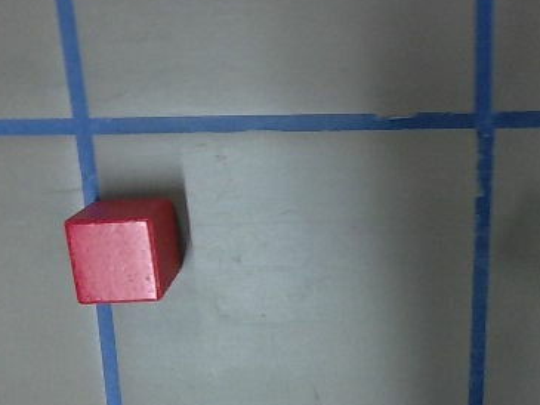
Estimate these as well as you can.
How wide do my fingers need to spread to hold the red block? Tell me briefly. Roughly 0.064 m.
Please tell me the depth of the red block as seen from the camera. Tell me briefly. Maybe 0.378 m.
